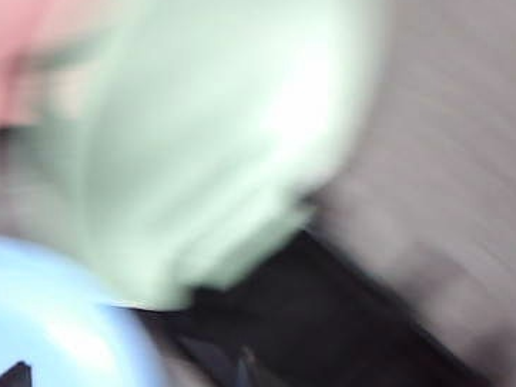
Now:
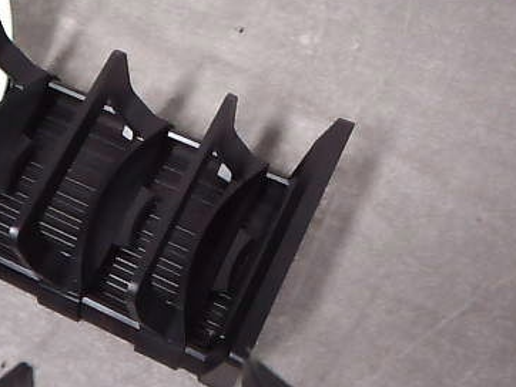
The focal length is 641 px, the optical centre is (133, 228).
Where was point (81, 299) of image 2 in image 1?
out of view
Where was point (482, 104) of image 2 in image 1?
out of view
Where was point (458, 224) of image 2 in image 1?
out of view
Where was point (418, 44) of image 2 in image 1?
out of view
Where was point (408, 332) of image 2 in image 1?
out of view
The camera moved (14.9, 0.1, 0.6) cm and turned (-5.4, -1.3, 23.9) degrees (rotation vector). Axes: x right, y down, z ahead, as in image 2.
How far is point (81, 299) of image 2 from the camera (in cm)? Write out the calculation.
Match in image 1: out of view, so can't triangulate
Estimated depth ≈ 31.1 cm
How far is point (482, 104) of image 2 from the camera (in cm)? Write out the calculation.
Match in image 1: out of view, so can't triangulate
Estimated depth ≈ 36.6 cm
